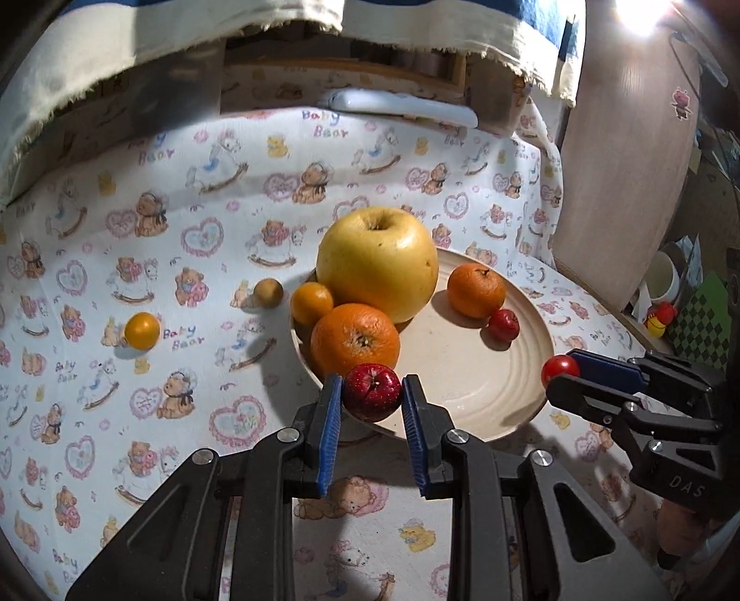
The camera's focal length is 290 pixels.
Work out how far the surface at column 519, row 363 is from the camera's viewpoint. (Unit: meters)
0.193 metres.

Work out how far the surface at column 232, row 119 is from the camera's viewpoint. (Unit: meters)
0.151 metres.

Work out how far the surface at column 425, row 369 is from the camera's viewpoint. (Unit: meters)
0.185 metres.

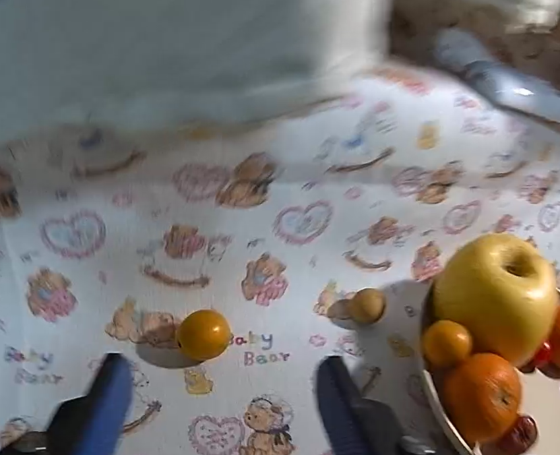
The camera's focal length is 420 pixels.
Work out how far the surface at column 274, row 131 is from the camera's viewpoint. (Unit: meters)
0.197 metres.

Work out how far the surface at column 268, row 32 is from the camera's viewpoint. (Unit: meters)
0.069 metres.

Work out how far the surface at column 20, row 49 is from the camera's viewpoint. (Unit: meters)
0.084 metres.

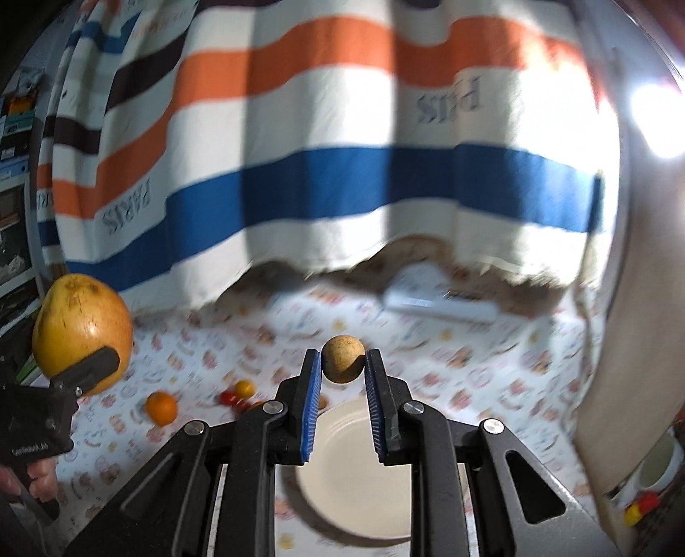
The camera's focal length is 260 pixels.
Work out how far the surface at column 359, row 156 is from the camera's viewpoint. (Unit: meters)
0.208 metres.

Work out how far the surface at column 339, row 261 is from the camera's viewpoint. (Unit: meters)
0.239 metres.

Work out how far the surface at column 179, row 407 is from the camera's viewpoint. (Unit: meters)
0.303 metres.

